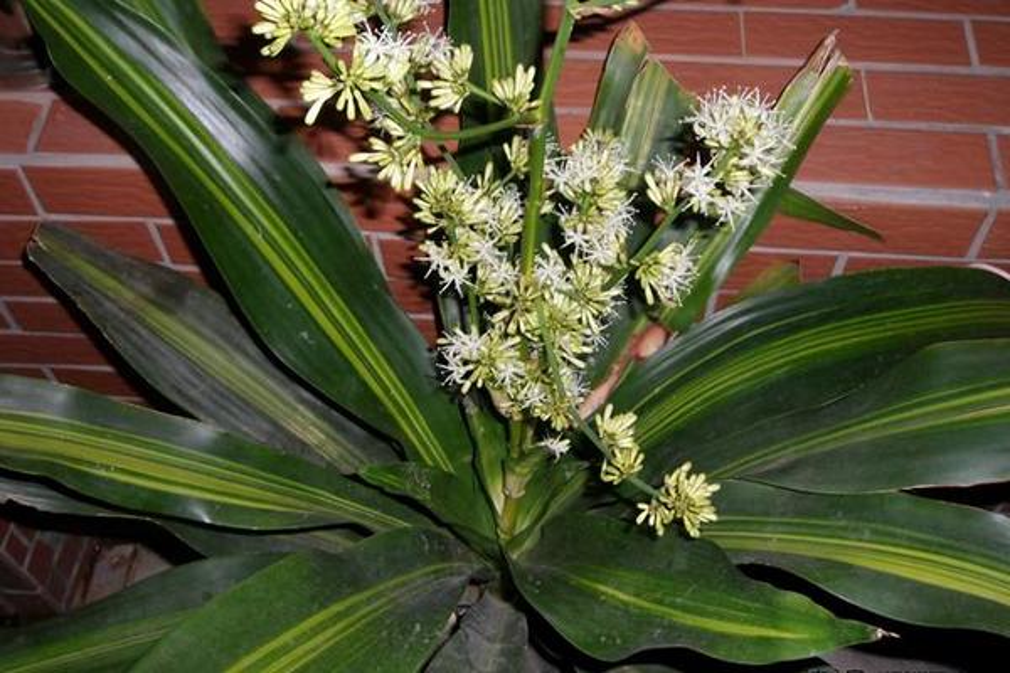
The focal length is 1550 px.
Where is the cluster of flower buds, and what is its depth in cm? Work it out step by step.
Position in the image: (539, 300)
Edge pixels: (515, 418), (526, 142)
Size in the image = sqrt((526 - 515)^2 + (418 - 142)^2) = 276 px
Real size: about 18.1 cm
Depth = focal length * real size / size in the image = 1550 * 18.1 / 276 = 101.6 cm
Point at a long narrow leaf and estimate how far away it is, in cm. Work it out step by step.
Position in the image: (665, 596)
Edge pixels: (514, 562), (874, 636)
Size in the image = sqrt((874 - 514)^2 + (636 - 562)^2) = 368 px
Real size: about 25.9 cm
Depth = focal length * real size / size in the image = 1550 * 25.9 / 368 = 109.1 cm
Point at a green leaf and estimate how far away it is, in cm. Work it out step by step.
Position in the image: (197, 352)
Edge pixels: (36, 234), (389, 460)
Size in the image = sqrt((389 - 36)^2 + (460 - 234)^2) = 419 px
Real size: about 35.7 cm
Depth = focal length * real size / size in the image = 1550 * 35.7 / 419 = 132.1 cm
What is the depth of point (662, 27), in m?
1.437
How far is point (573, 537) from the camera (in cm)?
120.1
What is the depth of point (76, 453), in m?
1.176
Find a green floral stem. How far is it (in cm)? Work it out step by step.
Position in the image: (579, 418)
Edge pixels: (541, 308), (650, 497)
Size in the image = sqrt((650 - 541)^2 + (497 - 308)^2) = 218 px
Real size: about 14.3 cm
Depth = focal length * real size / size in the image = 1550 * 14.3 / 218 = 101.7 cm
